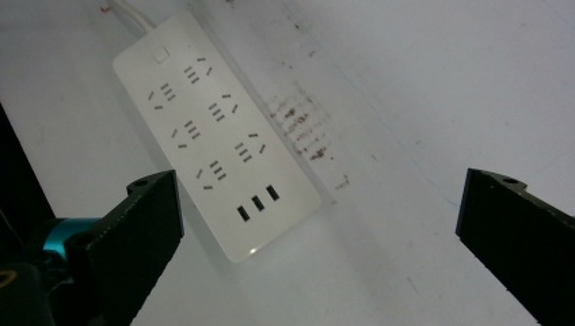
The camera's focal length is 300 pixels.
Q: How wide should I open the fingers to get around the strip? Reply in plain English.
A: To fit around the strip, the fingers should spread 0.084 m.
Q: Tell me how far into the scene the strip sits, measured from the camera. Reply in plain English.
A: From the lens, the strip is about 0.243 m away.
